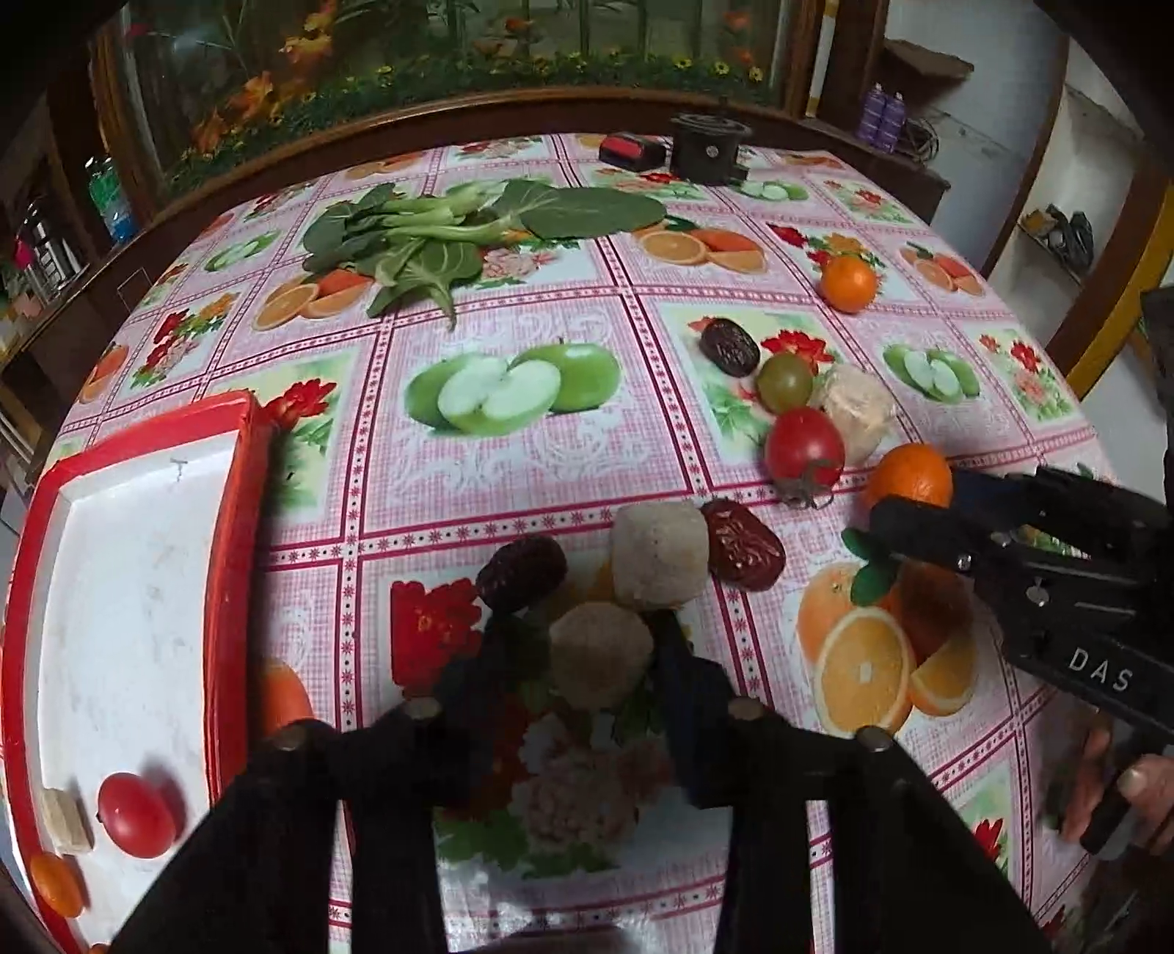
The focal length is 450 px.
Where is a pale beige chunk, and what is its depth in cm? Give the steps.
Pixel: (600, 654)
Edge pixels: (550, 657), (651, 656)
Size in pixels = √((651 − 550)² + (657 − 656)²) = 101 px
Real size ≈ 2.4 cm
Distance from the camera = focal length × real size / size in pixels = 450 × 2.4 / 101 = 10.7 cm
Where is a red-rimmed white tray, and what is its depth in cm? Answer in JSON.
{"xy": [235, 514], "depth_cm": 11.3}
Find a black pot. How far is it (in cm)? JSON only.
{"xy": [709, 151], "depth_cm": 28.1}
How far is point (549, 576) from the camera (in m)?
0.12
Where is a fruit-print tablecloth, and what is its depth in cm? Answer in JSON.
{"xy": [514, 456], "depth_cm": 15.6}
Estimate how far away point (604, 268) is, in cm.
21.9
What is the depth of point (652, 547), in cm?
10.9
